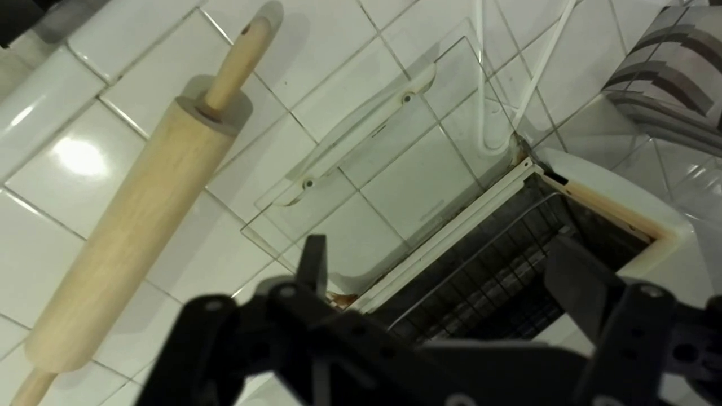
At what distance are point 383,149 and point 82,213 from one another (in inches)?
11.53

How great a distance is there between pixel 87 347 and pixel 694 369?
1.440 feet

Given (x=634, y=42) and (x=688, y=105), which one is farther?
(x=634, y=42)

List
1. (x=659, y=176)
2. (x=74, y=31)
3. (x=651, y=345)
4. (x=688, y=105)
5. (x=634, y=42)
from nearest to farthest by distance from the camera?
1. (x=651, y=345)
2. (x=74, y=31)
3. (x=688, y=105)
4. (x=634, y=42)
5. (x=659, y=176)

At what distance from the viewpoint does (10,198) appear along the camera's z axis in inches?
14.05

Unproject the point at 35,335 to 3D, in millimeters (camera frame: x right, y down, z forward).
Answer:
(-289, 116, 366)

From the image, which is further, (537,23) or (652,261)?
(537,23)

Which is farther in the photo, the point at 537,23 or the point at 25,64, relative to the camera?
the point at 537,23

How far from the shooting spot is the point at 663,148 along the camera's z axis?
559mm

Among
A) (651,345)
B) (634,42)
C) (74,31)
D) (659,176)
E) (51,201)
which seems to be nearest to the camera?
(651,345)

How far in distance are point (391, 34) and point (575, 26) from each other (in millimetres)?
211

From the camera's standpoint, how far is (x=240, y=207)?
1.372 ft

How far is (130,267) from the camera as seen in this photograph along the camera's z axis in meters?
0.355

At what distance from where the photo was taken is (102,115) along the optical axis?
1.148ft

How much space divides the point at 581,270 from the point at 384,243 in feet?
1.173

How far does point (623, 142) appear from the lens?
536mm

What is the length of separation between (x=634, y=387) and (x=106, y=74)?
394 millimetres

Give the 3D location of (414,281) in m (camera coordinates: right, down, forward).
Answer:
(0.059, 0.088, 0.469)

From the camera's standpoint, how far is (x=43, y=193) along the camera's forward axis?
36.3 cm

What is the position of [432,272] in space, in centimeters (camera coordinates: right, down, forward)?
(7.9, 7.7, 46.8)

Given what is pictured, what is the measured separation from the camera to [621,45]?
47.3cm

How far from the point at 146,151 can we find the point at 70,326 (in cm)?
17.1

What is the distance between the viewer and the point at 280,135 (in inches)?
15.72
